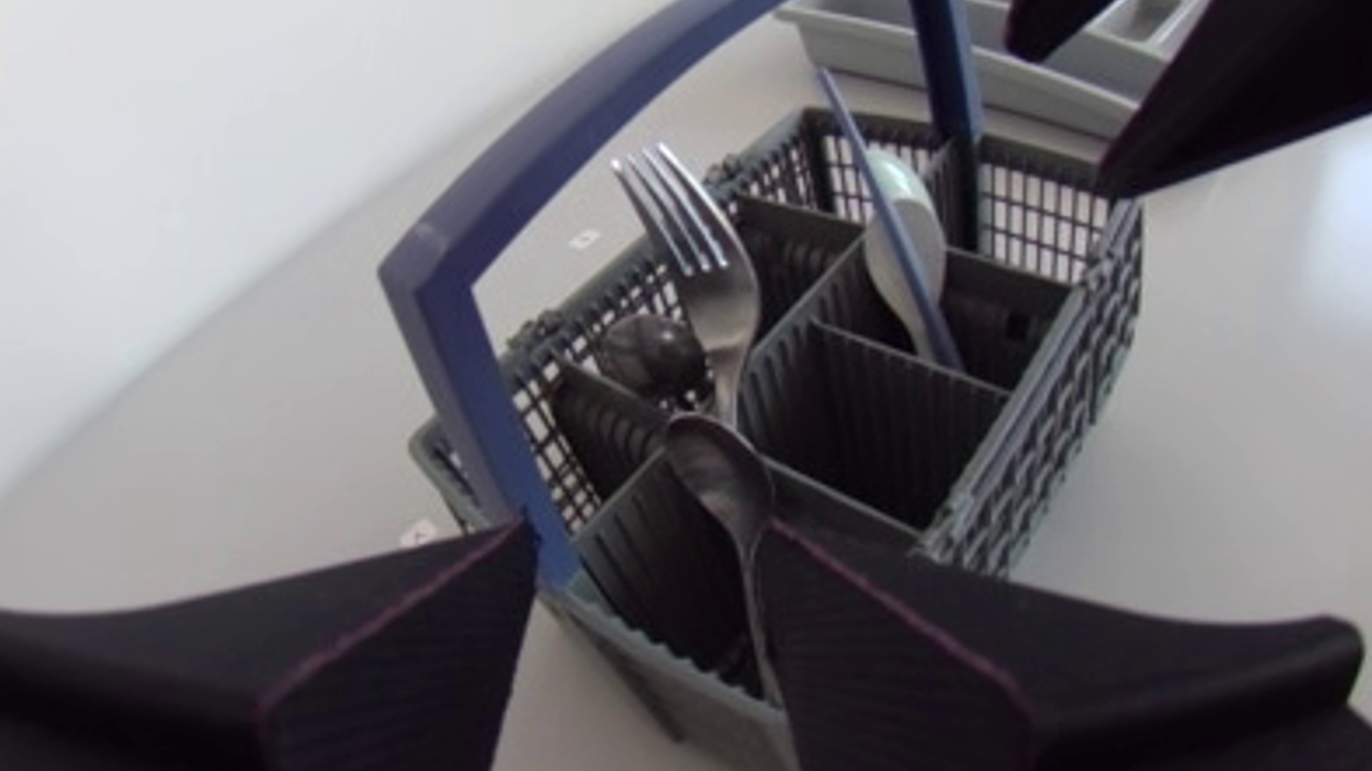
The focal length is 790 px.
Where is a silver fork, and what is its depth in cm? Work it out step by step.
Position in the image: (689, 228)
Edge pixels: (654, 148), (743, 365)
Size in pixels = √((743 − 654)² + (365 − 148)²) = 235 px
True size ≈ 6.2 cm
Distance = focal length × true size ÷ size in pixels = 790 × 6.2 ÷ 235 = 20.8 cm
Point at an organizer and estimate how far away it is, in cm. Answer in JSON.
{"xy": [912, 448], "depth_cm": 23.6}
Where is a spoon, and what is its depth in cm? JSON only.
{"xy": [713, 458], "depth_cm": 19.6}
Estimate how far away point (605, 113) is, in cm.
15.0
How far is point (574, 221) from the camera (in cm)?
54.5
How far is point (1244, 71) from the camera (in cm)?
9.5
